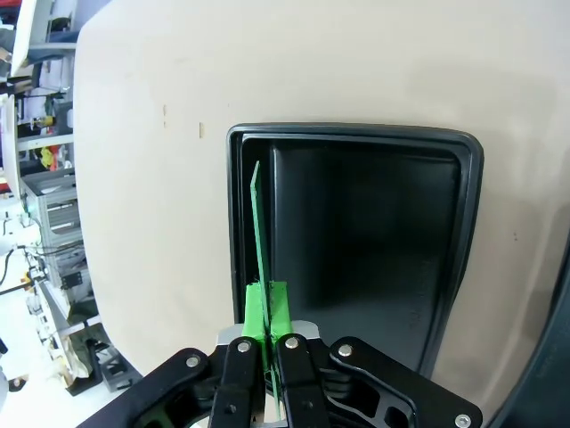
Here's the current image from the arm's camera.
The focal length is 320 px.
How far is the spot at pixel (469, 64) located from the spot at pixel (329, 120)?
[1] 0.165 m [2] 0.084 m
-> 2
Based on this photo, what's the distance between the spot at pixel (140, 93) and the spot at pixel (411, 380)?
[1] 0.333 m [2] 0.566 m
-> 1
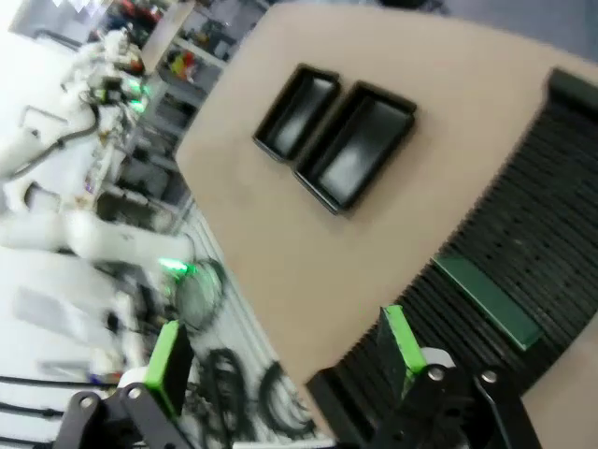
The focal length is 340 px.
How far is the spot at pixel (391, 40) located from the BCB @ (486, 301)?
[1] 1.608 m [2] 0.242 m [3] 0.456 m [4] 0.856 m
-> 3
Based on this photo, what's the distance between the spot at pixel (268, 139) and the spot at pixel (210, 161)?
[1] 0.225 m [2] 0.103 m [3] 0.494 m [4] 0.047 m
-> 1
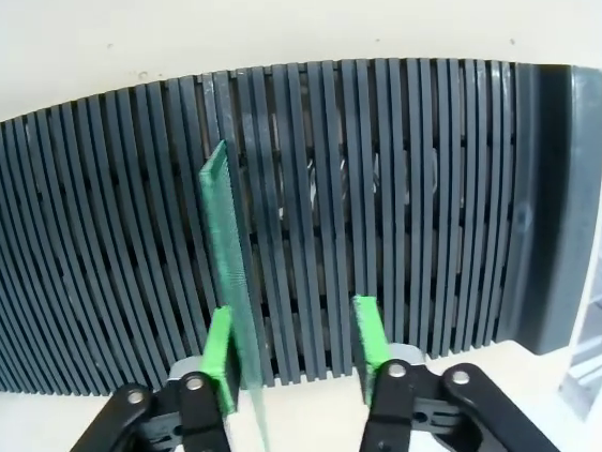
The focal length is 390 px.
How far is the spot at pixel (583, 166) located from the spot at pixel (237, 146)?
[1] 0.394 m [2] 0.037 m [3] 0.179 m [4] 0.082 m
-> 3
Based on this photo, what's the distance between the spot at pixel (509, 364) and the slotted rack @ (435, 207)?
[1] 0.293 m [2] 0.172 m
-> 2
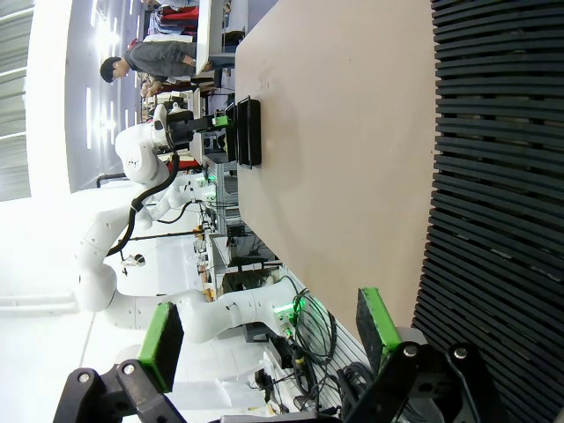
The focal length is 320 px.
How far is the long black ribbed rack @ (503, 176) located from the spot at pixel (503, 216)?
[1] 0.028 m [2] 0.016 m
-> 1
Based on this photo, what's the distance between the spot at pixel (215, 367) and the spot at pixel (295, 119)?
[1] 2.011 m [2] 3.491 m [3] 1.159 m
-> 2
